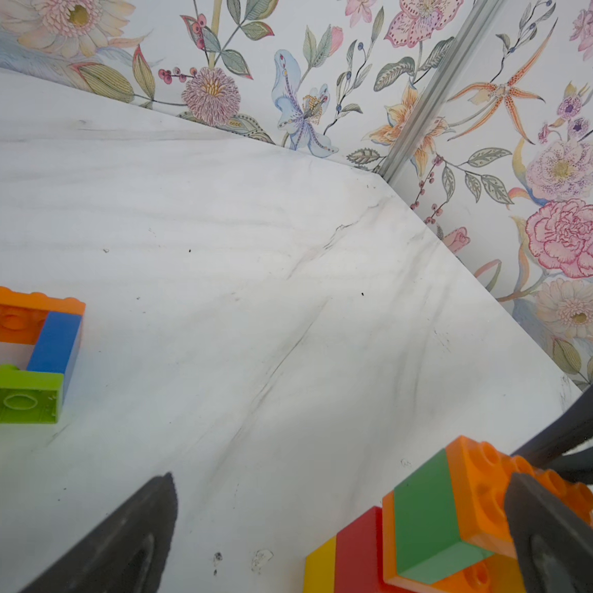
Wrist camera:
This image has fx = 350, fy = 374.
Q1. As the gripper's camera sees it, which way, up or down, to aim at the yellow brick at (x=318, y=580)?
A1. It has to go down to point at the yellow brick at (x=318, y=580).

Q2. As the gripper's camera sees it, which way, up or down, to aim at the green brick at (x=434, y=553)?
A2. It has to go down to point at the green brick at (x=434, y=553).

Q3. Sideways adjustment for the green brick at (x=434, y=553)?
A3. My estimate is 0.030 m right.

Q4. lateral offset of the yellow brick at (x=318, y=580) from the end effector's fingertips.
A4. Estimate: 0.013 m left.

Q5. Determine the axial distance between the fingertips and the yellow brick at (x=318, y=580).
A5. 0.037 m along the approach axis.

